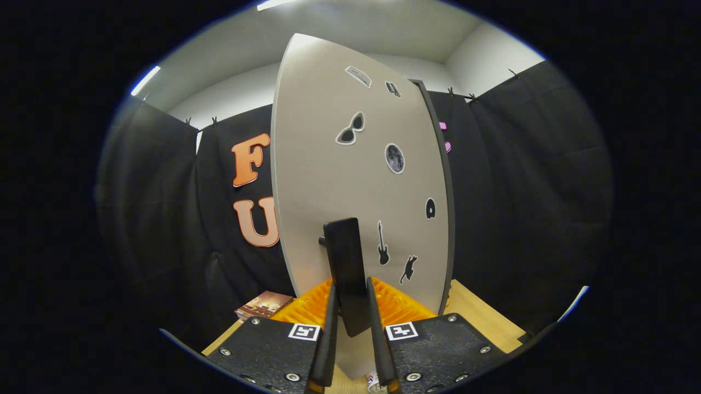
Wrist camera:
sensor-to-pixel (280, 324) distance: 3 inches
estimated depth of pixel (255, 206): 33 inches
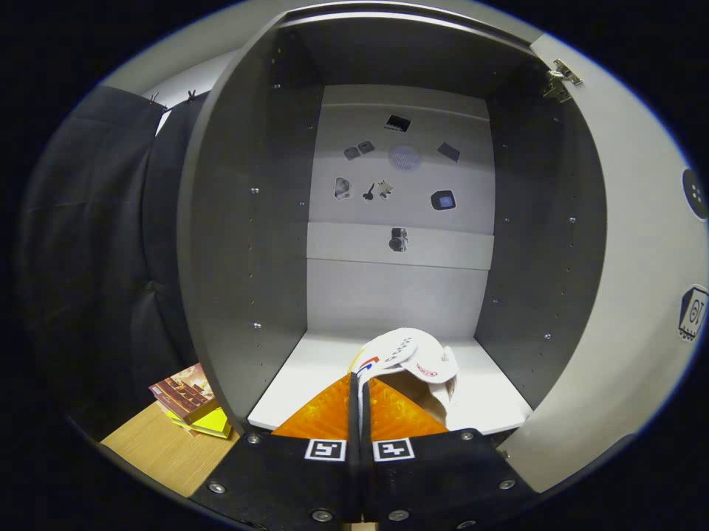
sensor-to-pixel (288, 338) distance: 14 inches
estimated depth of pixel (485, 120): 15 inches
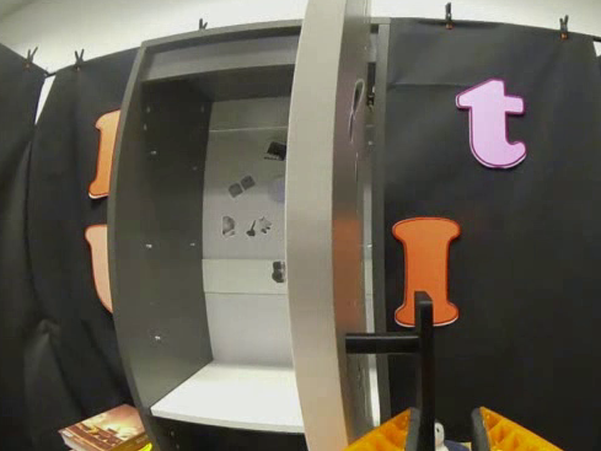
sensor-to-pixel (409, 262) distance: 39 inches
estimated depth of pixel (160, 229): 26 inches
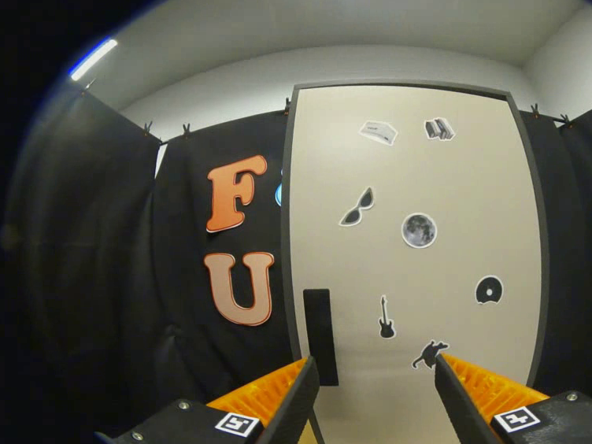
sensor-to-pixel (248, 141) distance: 42 inches
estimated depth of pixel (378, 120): 13 inches
